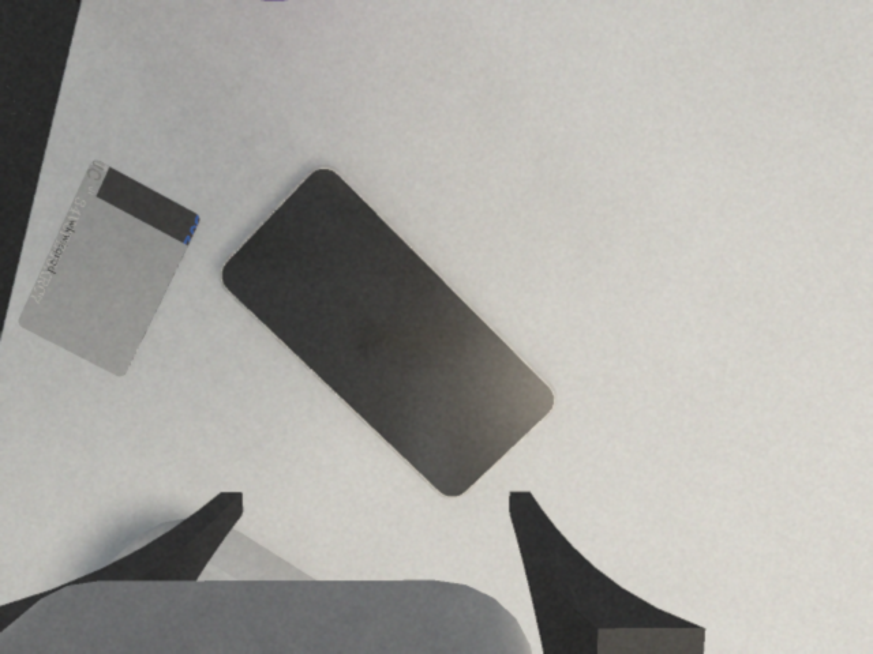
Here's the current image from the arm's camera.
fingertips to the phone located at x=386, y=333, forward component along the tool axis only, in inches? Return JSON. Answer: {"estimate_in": 4.3}
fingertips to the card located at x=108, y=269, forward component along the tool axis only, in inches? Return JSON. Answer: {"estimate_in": 4.6}
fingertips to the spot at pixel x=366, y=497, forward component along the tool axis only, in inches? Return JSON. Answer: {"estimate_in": 4.7}
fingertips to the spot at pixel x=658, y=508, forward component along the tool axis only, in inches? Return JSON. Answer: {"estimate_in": 4.7}
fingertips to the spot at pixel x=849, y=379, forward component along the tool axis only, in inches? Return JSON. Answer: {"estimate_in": 4.7}
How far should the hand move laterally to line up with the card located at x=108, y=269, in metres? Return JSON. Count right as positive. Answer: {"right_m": -0.136}
